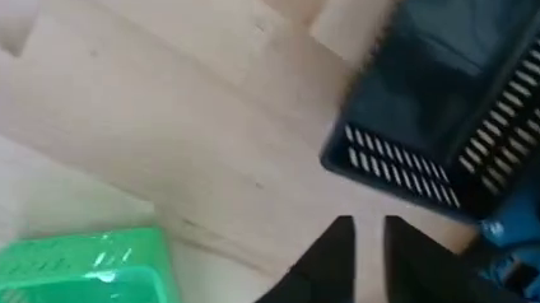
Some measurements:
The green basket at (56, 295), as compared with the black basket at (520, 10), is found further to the left in the image.
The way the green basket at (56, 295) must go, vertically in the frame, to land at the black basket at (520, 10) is up.
